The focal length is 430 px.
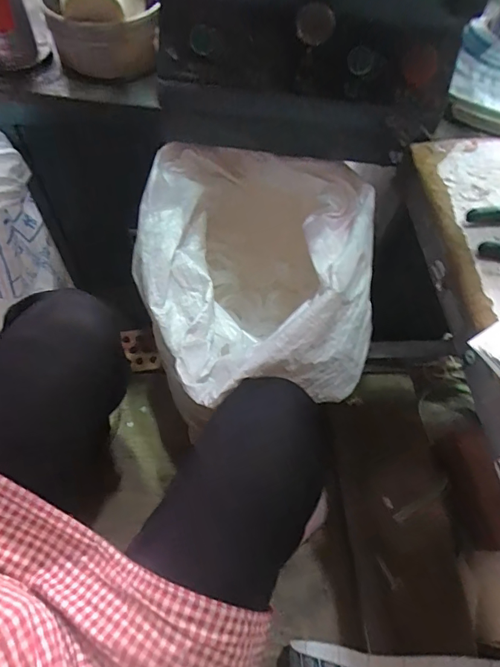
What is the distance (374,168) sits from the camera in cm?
58.9

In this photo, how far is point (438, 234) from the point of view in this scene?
433 millimetres

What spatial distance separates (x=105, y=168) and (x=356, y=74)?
17.90 inches

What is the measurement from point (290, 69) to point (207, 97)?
11.9 centimetres

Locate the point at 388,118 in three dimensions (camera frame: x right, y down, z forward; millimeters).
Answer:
(172, -267, 534)

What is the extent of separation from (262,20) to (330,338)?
36.0cm

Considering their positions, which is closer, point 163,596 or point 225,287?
point 163,596

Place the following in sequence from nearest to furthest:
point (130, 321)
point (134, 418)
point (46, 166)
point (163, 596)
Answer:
point (163, 596), point (46, 166), point (134, 418), point (130, 321)

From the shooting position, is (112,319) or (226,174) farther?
(226,174)

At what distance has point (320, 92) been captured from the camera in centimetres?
51.1

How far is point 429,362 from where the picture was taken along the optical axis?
1.092 m

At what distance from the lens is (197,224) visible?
0.628 meters

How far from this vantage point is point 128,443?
0.887 m

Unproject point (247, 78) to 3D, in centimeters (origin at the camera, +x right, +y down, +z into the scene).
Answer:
(-0.3, -31.7, 53.4)

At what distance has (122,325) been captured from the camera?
3.410ft

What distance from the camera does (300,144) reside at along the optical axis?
1.921 feet

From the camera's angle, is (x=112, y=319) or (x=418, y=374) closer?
(x=112, y=319)

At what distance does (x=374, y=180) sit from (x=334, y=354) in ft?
0.825

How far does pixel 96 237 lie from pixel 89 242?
0.021 meters

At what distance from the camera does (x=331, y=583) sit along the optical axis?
0.808 m

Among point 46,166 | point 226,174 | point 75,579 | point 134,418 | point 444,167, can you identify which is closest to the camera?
point 75,579

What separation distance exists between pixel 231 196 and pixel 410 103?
0.879 ft

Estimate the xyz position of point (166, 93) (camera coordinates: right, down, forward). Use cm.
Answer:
(-10.7, -31.0, 55.5)
